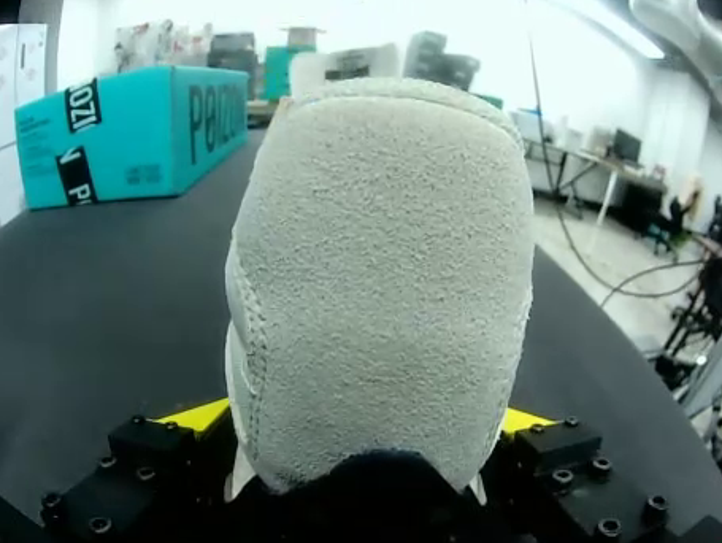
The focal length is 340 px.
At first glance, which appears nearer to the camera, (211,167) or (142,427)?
(142,427)

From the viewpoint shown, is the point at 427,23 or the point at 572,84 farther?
the point at 572,84

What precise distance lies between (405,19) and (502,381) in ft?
10.64

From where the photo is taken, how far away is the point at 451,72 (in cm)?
232.1

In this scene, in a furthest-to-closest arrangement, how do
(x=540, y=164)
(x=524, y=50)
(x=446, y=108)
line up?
(x=540, y=164)
(x=524, y=50)
(x=446, y=108)

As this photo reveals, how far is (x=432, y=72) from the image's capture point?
7.555 feet

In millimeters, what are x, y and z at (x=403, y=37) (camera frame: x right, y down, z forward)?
(386, -2076, 2428)

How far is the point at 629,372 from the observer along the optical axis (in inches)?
6.53

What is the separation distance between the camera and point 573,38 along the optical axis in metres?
2.44

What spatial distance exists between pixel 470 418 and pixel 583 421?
0.13 metres

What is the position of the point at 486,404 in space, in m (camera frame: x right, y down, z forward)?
(0.026, 0.027, 0.062)

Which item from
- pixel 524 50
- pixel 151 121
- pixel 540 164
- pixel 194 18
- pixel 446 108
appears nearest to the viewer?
pixel 446 108

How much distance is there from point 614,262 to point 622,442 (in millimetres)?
2894

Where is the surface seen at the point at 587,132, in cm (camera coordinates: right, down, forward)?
(260.7, -160.5, 296.0)

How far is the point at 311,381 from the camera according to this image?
0.199 ft

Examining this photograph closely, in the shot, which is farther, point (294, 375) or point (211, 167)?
point (211, 167)

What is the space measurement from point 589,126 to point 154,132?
13.656 ft

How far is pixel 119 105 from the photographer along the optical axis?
270 millimetres

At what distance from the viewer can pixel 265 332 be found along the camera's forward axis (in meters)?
0.06

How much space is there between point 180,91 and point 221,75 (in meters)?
0.16

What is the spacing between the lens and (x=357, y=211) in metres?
0.06

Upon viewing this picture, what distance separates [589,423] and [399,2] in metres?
3.29

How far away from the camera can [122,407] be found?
0.12 meters
